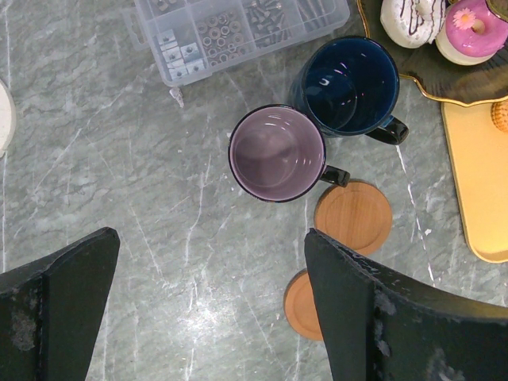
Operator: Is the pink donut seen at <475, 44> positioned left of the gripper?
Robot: No.
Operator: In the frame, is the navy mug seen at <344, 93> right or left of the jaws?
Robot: Right.
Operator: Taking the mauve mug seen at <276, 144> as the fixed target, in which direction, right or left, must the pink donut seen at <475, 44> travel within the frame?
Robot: Left.
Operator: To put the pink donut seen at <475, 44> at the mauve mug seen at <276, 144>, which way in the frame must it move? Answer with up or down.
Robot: Down.
